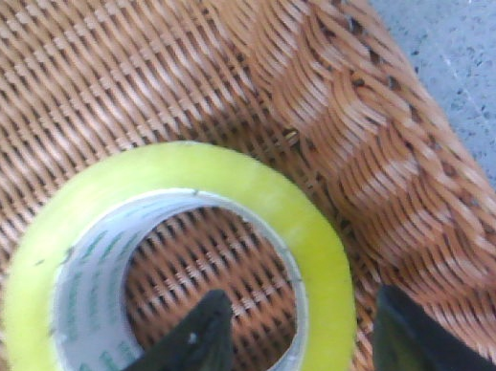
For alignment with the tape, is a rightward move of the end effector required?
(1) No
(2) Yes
1
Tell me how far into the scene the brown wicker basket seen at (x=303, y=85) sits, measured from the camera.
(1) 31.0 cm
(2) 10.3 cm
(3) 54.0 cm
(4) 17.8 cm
4
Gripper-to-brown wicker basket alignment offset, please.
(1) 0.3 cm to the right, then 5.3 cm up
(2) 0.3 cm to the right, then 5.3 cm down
1
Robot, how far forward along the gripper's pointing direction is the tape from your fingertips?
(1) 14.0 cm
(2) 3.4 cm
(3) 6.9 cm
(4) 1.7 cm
2
